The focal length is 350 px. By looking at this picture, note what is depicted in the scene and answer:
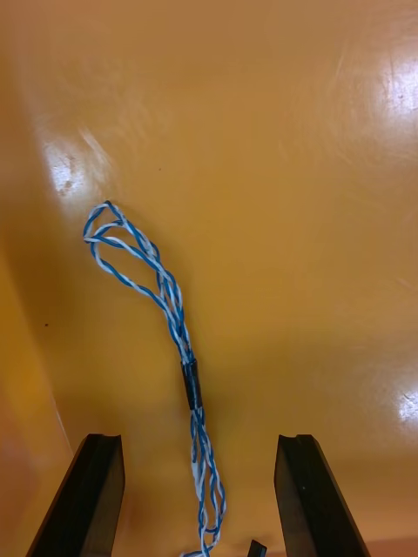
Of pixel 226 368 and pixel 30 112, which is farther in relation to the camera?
pixel 226 368

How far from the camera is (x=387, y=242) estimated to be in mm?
117

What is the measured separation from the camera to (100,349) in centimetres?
13.1

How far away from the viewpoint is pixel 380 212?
4.51 inches

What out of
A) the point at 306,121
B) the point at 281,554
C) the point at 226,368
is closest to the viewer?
the point at 306,121

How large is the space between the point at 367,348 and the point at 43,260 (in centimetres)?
12.3

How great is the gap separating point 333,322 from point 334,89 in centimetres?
7.8

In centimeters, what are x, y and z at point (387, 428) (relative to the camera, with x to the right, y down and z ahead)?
(7.5, 6.1, 13.7)

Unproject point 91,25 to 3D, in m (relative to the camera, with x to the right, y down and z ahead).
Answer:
(-0.033, -0.076, 0.102)

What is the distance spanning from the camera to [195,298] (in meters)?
0.12

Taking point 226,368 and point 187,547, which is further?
point 187,547

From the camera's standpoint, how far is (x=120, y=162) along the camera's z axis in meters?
0.11

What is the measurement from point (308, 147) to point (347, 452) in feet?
0.40

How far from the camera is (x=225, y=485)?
14.7cm

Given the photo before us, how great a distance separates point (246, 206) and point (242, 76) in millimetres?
40

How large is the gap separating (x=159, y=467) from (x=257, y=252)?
0.10m

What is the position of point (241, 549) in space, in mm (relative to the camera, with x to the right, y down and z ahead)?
(18, 125, 156)

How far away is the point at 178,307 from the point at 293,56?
0.09 metres

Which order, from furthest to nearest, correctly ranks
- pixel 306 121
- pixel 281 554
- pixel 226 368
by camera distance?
1. pixel 281 554
2. pixel 226 368
3. pixel 306 121

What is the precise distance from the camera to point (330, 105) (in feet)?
0.35

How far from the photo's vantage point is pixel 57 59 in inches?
4.11

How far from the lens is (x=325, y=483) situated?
0.269 ft

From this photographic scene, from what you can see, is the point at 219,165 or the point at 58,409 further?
the point at 58,409
